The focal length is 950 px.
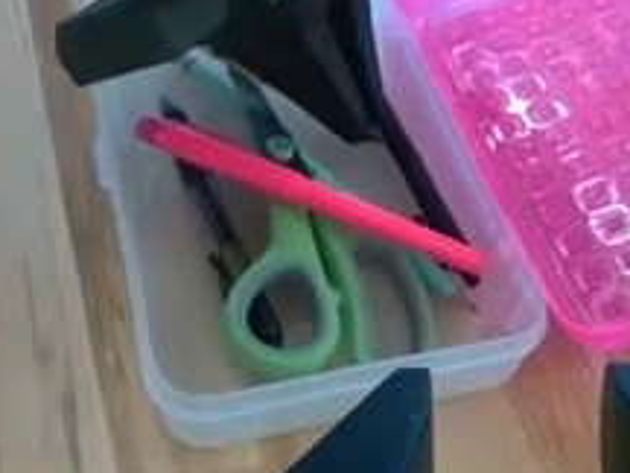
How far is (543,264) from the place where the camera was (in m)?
0.358

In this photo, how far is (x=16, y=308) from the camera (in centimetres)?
34.2

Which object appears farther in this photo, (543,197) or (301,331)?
(543,197)

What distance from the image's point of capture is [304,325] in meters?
0.333

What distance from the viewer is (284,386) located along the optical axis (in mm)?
288

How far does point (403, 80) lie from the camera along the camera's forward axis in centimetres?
40.3

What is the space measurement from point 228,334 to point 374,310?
0.056 metres

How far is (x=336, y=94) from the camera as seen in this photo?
1.203 feet

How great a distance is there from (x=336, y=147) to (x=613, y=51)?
13.5 centimetres

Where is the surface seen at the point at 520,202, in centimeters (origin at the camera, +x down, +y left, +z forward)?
(-1.4, -8.6, 38.4)

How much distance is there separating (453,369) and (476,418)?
36 mm

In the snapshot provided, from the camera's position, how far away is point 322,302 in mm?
329

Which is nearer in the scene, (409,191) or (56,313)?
(56,313)

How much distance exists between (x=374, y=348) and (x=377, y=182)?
85 mm

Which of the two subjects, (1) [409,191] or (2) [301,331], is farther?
(1) [409,191]

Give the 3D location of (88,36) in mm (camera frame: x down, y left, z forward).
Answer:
(-62, 69, 302)

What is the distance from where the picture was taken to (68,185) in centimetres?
38.1

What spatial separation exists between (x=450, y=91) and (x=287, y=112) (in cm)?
7.8

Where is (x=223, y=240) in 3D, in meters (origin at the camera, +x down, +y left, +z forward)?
(0.002, 0.033, 0.357)

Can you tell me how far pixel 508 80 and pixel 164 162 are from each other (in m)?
0.158

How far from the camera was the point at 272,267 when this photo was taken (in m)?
0.333
